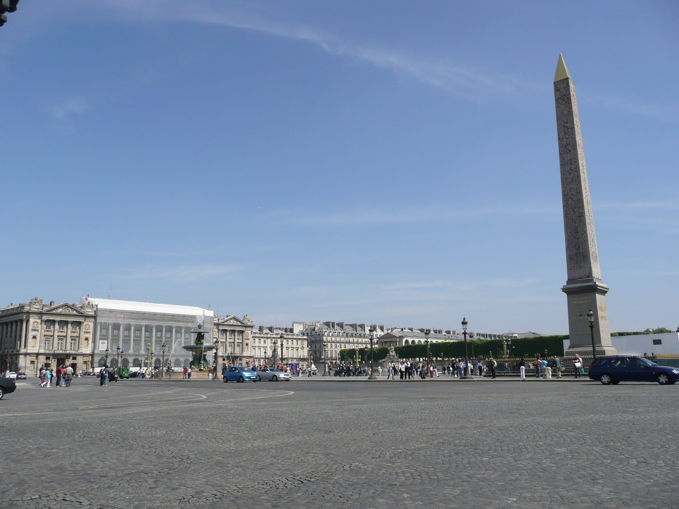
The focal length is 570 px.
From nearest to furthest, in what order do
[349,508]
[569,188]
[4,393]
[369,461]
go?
[349,508], [369,461], [4,393], [569,188]

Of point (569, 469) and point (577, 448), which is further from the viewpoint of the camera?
point (577, 448)

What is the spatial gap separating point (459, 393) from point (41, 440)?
49.5ft

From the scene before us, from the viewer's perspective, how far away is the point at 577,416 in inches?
452

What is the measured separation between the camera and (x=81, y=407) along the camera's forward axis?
58.6ft

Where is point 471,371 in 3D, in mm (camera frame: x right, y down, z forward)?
(12558, 11162, 54418)

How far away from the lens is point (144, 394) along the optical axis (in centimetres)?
2684

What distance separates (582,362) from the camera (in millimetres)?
32700

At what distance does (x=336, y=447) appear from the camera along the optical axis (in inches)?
322

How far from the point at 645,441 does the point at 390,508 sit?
16.1ft

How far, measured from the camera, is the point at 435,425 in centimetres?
1063

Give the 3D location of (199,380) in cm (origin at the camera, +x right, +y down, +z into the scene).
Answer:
(-1332, 1201, 5427)

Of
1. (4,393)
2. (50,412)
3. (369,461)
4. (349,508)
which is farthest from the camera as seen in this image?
(4,393)

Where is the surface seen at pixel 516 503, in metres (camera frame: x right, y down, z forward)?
(1.53, 2.15, 4.93)

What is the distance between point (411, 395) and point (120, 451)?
1418 cm

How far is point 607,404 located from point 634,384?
12.5 meters

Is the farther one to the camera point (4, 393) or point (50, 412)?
point (4, 393)

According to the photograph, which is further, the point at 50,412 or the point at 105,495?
the point at 50,412

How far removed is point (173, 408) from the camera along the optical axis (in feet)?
54.4

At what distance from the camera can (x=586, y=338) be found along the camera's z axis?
3314cm

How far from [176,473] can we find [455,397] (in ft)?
45.6

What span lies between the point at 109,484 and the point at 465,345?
144 ft

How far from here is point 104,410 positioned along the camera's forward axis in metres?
16.4
